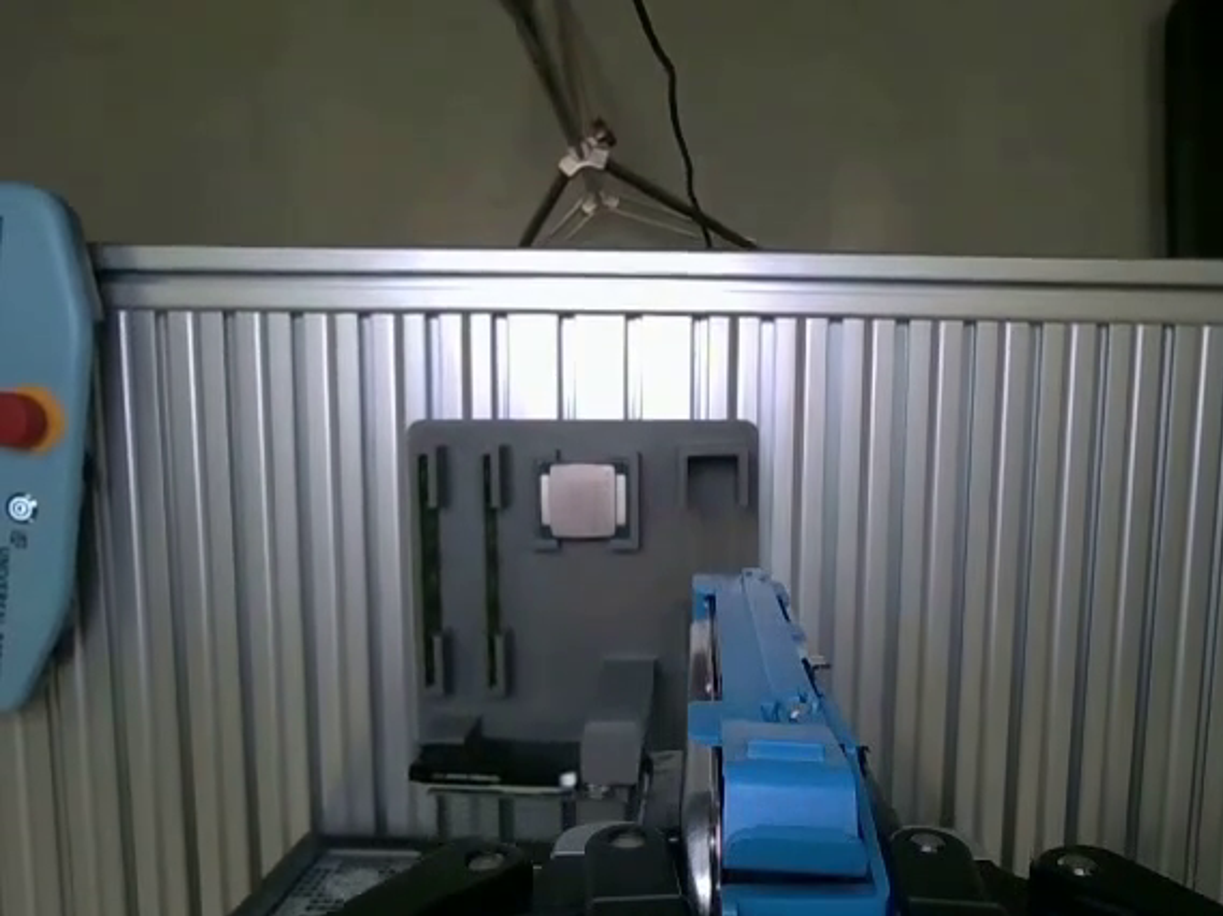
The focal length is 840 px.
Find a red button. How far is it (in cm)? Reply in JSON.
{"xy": [22, 413], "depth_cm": 44.0}
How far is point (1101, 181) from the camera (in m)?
1.274
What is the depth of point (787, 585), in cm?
51.4
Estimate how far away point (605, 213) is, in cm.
118.2
